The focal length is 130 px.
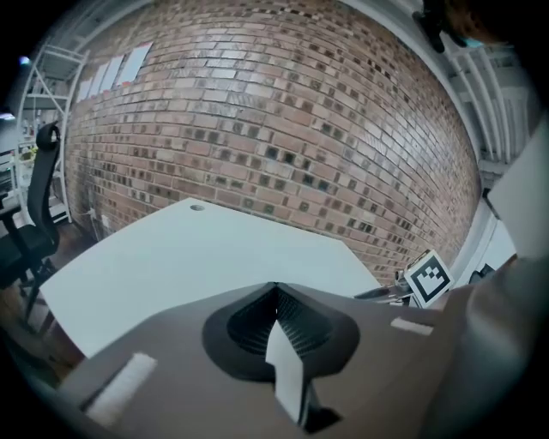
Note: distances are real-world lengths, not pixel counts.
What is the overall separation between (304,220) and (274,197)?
0.611ft

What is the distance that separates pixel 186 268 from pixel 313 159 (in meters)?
0.581

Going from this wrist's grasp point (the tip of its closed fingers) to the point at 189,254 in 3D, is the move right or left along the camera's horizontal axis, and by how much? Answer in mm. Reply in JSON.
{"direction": "left", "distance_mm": 197}

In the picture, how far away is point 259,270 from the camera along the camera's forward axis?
28.9 cm

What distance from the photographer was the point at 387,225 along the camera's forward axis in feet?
2.121

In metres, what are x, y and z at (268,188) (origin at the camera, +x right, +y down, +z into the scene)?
(-0.020, -0.134, 0.558)

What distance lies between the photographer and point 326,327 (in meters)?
0.049

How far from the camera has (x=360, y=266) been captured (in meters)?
0.447

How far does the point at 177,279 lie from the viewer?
19.0 cm

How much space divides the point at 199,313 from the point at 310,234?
59.6 cm

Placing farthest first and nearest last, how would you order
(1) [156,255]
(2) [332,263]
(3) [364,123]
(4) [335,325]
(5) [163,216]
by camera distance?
(3) [364,123] > (2) [332,263] > (5) [163,216] > (1) [156,255] > (4) [335,325]

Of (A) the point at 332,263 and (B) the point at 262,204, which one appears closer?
(A) the point at 332,263

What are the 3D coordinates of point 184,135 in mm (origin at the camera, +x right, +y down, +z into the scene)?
(-402, -373, 453)

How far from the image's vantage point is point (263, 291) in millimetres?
88

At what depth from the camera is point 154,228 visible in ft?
0.906

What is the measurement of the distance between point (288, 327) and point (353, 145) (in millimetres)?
694

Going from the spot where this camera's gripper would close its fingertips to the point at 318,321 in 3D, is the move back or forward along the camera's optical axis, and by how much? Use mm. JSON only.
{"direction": "back", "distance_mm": 55}

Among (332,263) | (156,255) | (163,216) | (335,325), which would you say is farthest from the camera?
(332,263)

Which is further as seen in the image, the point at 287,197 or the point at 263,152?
the point at 287,197

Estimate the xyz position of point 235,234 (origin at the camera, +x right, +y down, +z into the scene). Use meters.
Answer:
(-0.121, 0.051, 0.398)

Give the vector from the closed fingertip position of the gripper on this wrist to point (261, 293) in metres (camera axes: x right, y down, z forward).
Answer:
(-0.017, 0.000, -0.026)

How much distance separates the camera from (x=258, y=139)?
1.586ft

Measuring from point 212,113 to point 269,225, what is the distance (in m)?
0.551

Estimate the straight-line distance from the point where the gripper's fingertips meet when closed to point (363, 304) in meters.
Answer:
0.069

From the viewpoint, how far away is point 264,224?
54.3 cm

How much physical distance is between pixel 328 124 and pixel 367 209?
0.474 meters

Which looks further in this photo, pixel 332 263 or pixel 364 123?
pixel 364 123
